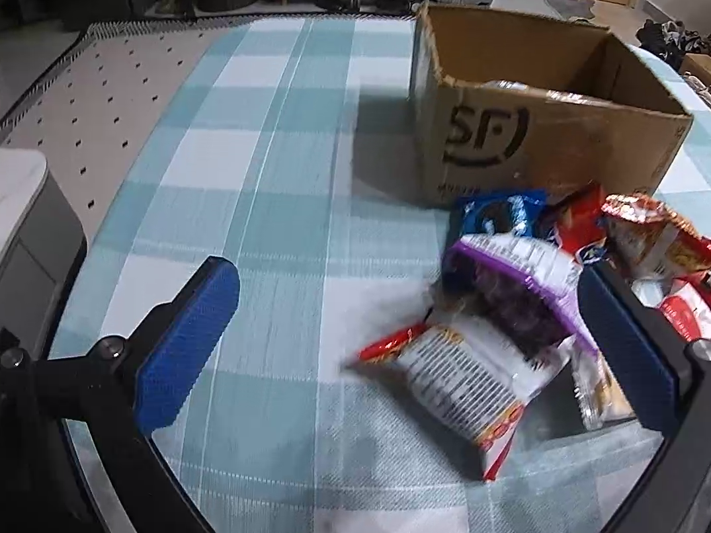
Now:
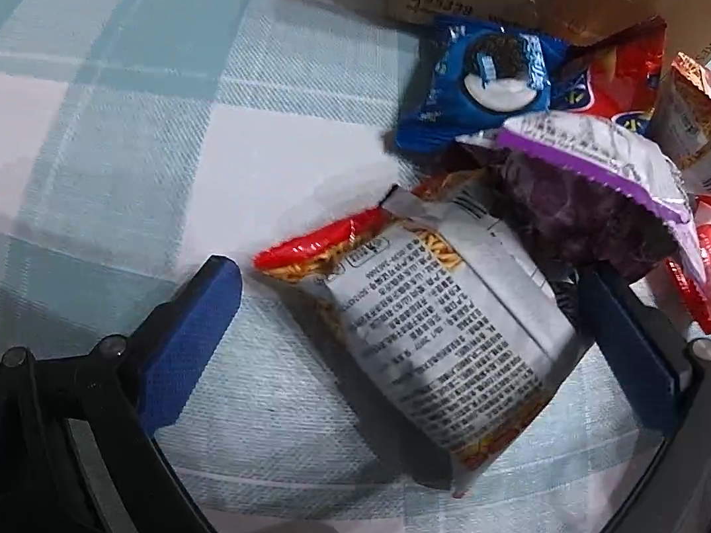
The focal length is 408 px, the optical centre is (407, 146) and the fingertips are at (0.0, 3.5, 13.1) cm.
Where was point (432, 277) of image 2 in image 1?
[450, 348]
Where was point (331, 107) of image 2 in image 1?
[398, 269]
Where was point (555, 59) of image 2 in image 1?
[537, 211]
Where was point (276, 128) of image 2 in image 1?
[365, 286]
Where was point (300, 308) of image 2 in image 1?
[387, 377]
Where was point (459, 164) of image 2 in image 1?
[467, 291]
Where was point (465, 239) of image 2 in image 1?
[465, 328]
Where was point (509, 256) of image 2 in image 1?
[488, 332]
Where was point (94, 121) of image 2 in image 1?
[246, 292]
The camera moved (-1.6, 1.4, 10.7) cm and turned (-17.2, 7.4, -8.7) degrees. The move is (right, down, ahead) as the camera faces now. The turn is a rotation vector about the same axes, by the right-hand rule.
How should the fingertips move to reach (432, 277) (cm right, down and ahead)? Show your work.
Same point in image 1: (450, 348)
Lens distortion: too large to triangulate
Depth ≈ 10.4 cm
Right of the camera ≈ 0.6 cm
Down from the camera ≈ 3.5 cm
Offset = (right, down, depth) - fingertips = (0.6, 3.5, 10.4) - (0.0, 3.5, 13.1) = (0.6, 0.0, -2.7) cm
Between the fingers? maybe
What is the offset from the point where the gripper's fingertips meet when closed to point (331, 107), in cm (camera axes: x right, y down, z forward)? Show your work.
Same point in image 1: (398, 269)
Lens distortion: too large to triangulate
Depth ≈ 16.8 cm
Right of the camera = (x - centre x) · depth / focal length = (331 - 407) · 16.8 / 408 = -3.1 cm
Down from the camera = (y - centre y) · depth / focal length = (107 - 146) · 16.8 / 408 = -1.6 cm
Offset = (right, down, depth) - fingertips = (-3.1, -1.6, 16.8) - (0.0, 3.5, 13.1) = (-3.1, -5.1, 3.7) cm
Between the fingers? no
